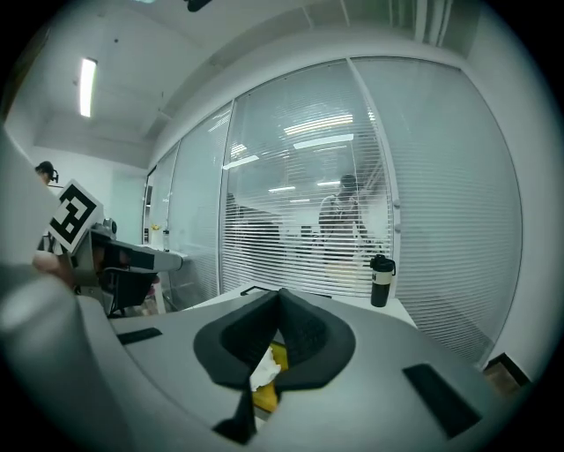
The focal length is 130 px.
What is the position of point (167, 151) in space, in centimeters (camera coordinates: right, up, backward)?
(-190.8, 119.7, -164.9)

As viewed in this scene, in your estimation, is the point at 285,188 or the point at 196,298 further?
the point at 196,298

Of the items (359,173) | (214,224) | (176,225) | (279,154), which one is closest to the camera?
(359,173)

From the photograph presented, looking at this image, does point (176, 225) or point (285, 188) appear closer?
point (285, 188)

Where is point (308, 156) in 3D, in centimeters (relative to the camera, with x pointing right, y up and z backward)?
(14.4, 36.1, -67.2)

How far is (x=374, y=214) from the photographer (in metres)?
0.531

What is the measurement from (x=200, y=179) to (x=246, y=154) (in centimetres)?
55.2

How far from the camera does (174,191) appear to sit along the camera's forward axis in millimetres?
1330

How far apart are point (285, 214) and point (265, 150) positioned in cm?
44.5

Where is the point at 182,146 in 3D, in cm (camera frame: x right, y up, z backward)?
(-132.4, 102.6, -138.1)

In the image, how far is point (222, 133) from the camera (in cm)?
100.6

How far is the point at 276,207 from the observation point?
0.742 metres

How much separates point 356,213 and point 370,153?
31.1 centimetres

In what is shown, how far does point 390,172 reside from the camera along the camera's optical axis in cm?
48.3

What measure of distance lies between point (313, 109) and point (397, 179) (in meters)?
0.637

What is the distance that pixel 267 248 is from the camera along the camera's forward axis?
75.1cm

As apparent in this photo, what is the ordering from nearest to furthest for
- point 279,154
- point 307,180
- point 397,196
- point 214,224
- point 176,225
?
point 397,196 < point 307,180 < point 279,154 < point 214,224 < point 176,225

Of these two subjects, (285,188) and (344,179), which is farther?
(285,188)

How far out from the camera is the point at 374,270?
440 millimetres

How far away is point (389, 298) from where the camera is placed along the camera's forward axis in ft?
1.471

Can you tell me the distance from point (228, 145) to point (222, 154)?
0.094 m

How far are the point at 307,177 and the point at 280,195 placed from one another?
0.176 meters

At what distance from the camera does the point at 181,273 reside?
1172mm
